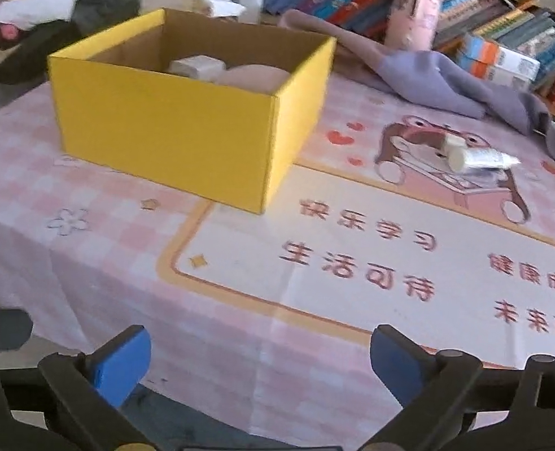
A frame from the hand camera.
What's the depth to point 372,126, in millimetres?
549 mm.

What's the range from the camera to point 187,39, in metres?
0.511 m.

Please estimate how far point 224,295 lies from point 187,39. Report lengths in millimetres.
367 mm.

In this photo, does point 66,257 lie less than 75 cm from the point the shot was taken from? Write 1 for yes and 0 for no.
1

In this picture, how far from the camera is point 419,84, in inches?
23.9 in.

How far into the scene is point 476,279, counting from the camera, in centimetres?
35.7 cm.

